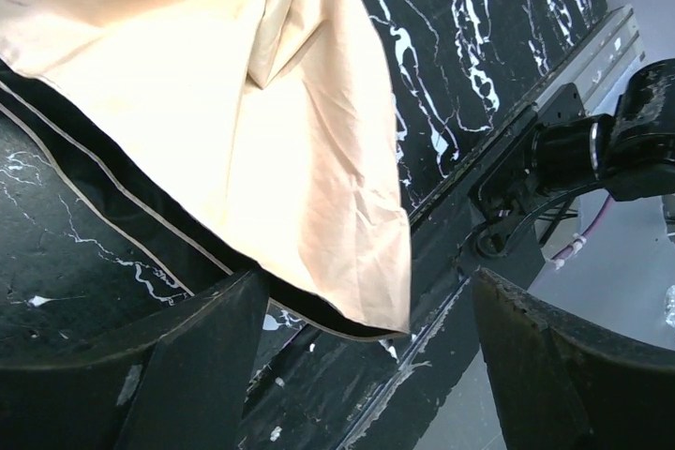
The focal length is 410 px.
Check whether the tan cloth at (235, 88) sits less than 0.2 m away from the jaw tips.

Yes.

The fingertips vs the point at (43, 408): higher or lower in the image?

Higher.

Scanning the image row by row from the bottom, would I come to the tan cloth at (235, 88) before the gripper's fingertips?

No.

